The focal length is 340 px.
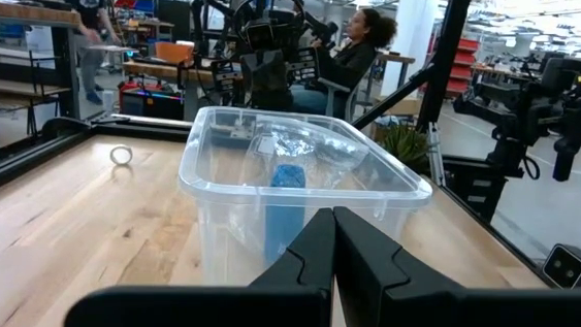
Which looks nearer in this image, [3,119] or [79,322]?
[79,322]

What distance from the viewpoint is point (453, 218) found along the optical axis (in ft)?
1.83

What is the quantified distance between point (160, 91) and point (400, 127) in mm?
2316

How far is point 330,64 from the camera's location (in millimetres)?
2600

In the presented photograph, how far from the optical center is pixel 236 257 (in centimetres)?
24.2

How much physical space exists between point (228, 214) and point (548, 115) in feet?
2.51

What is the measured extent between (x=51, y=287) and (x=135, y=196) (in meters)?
0.19

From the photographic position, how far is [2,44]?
167.7 cm

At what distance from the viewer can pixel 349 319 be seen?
3.24 inches

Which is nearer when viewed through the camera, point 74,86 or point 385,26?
point 74,86

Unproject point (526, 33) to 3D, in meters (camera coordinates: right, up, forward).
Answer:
(2.874, 1.582, 3.903)

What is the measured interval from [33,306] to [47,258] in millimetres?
69

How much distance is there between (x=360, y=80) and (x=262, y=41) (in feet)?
7.37

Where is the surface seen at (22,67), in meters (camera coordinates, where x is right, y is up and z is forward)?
(-1.331, 0.477, 1.703)

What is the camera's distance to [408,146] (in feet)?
2.03

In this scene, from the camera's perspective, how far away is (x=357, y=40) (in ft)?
9.02

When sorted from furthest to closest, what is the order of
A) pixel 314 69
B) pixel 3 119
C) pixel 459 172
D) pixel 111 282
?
pixel 3 119
pixel 459 172
pixel 314 69
pixel 111 282

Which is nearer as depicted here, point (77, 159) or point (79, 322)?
point (79, 322)

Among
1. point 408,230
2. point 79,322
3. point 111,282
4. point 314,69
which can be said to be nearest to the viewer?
point 79,322

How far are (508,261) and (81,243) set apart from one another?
544 mm

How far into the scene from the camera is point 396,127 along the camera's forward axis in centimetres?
63.8

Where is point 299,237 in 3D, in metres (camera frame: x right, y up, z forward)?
(0.002, -0.018, 0.081)

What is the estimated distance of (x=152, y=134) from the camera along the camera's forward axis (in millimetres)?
749
